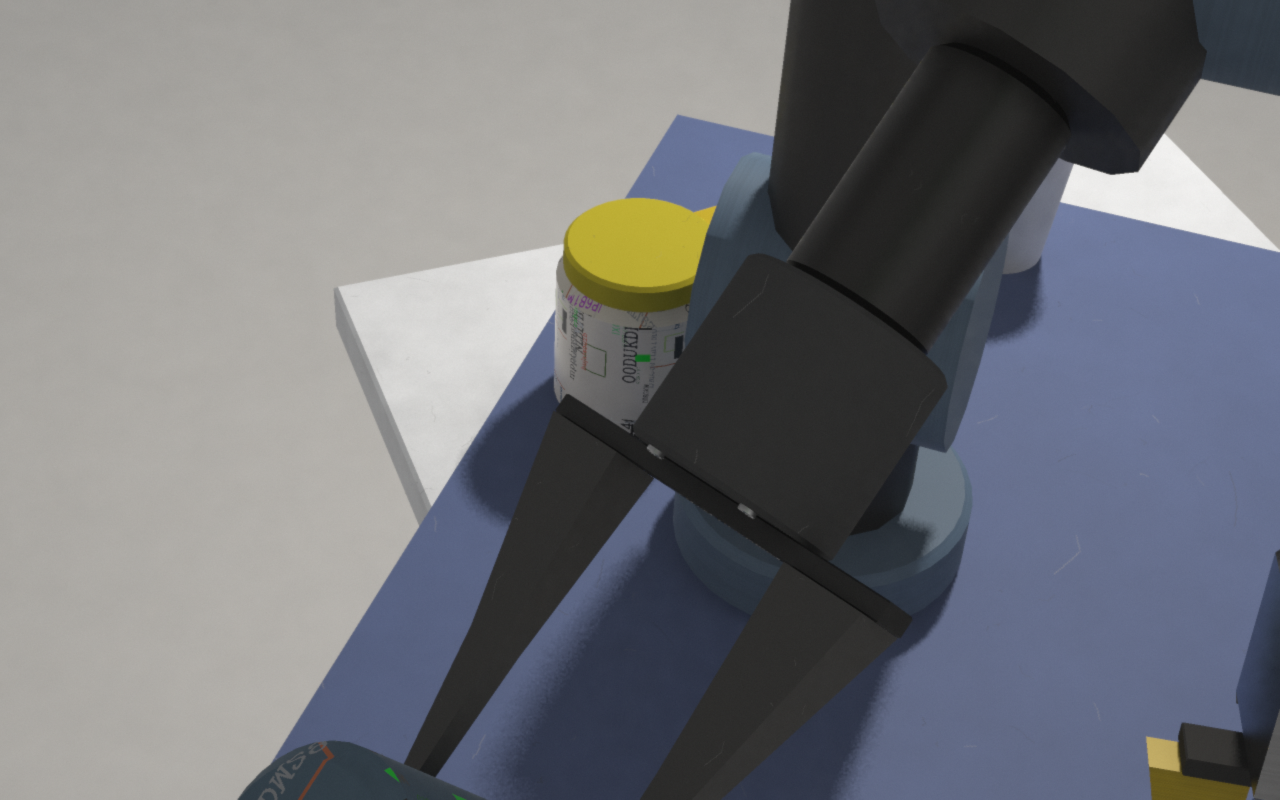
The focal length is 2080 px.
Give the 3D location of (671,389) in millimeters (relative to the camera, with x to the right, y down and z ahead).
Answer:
(8, -3, 509)

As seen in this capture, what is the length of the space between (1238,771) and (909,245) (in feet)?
0.61

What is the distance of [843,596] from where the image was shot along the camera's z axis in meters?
0.48

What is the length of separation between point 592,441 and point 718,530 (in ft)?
1.25

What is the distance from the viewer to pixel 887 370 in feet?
1.63

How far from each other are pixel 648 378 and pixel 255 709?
43.79 inches

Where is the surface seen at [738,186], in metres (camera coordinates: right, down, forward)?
(0.040, -0.087, 0.851)

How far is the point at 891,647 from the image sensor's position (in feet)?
3.00

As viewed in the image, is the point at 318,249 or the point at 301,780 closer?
the point at 301,780

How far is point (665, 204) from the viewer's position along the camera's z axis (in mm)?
997

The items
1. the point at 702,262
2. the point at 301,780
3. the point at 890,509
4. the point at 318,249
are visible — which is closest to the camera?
the point at 301,780

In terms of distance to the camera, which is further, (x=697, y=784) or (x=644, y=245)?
(x=644, y=245)

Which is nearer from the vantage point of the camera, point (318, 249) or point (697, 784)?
point (697, 784)

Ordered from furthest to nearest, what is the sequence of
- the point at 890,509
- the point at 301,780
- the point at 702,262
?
the point at 890,509 → the point at 702,262 → the point at 301,780

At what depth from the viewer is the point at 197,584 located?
210.1 centimetres

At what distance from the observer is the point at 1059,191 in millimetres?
1094

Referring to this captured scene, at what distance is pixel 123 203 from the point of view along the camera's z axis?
2585 millimetres

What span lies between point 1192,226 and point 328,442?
128.9 centimetres

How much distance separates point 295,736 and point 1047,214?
1.615 feet

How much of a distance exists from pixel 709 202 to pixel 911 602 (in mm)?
327

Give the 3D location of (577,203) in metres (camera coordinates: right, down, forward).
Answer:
(-0.079, -0.248, 2.624)

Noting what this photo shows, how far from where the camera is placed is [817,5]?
773 millimetres

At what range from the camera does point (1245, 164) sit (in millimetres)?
2754
